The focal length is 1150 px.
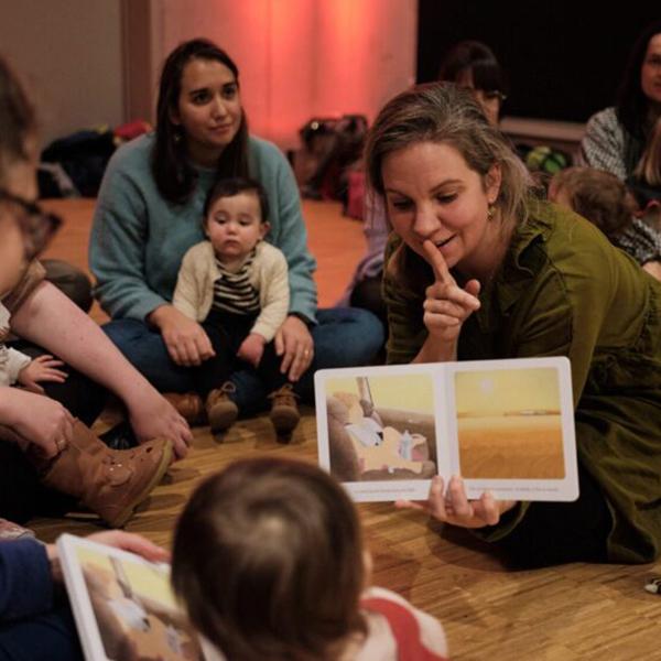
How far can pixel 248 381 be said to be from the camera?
293 cm

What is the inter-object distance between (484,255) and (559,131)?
12.5ft

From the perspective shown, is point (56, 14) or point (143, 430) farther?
point (56, 14)

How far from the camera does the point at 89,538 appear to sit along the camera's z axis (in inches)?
58.3

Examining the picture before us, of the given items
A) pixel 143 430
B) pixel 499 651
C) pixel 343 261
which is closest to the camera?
pixel 499 651

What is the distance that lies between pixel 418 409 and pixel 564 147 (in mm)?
4116

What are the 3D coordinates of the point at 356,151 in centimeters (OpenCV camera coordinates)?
(14, -98, 629)

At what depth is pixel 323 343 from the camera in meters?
3.01

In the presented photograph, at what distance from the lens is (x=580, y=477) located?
2.16 metres

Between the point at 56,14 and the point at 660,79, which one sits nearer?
the point at 660,79

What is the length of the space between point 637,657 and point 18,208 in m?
1.28

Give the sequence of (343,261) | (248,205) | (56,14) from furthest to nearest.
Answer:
(56,14) → (343,261) → (248,205)

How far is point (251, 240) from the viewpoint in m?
2.95

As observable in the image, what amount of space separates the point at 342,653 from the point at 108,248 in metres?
2.07

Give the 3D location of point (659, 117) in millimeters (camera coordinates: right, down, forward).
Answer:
(1050, -681, 3658)

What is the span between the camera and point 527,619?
1.98 metres

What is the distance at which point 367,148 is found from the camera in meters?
2.01

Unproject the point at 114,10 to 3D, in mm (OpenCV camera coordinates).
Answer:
(-1240, -1834, 6562)

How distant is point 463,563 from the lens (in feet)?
7.18

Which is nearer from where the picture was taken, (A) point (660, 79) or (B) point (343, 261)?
(A) point (660, 79)

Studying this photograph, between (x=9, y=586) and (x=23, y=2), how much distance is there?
213 inches

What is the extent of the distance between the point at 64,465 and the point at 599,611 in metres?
1.03

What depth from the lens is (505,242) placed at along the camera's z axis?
2061 millimetres
